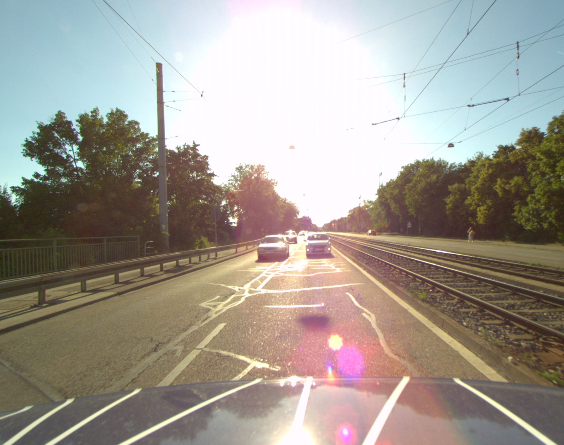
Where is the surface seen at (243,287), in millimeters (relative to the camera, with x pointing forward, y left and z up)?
(9190, 1170, -2079)

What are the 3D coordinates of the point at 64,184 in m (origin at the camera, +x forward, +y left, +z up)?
(21.40, 14.70, 2.53)

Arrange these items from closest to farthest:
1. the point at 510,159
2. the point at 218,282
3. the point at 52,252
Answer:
the point at 218,282 < the point at 52,252 < the point at 510,159

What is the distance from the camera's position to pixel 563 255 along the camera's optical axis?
1693 cm

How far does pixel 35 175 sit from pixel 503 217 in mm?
41460

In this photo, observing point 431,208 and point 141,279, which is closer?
point 141,279

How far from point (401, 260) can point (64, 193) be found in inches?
782

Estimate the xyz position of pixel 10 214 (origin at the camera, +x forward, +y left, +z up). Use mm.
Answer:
(15304, 12952, 359)

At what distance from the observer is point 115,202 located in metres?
18.9

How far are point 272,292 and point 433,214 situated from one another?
4971cm

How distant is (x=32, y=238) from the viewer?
51.5 feet

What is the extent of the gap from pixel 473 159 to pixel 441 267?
46.5 metres

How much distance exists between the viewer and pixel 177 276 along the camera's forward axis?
11.6m

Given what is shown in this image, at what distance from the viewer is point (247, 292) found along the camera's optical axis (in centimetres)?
832

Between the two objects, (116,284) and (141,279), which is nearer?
(116,284)

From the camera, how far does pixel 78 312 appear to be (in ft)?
21.9

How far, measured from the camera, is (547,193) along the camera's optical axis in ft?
71.5

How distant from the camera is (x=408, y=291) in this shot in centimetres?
784

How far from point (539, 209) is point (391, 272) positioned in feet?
78.5

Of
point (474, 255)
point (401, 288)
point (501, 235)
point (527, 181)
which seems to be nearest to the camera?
point (401, 288)

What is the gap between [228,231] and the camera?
38.4 m

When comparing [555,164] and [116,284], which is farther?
[555,164]

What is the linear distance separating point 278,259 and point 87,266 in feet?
31.0
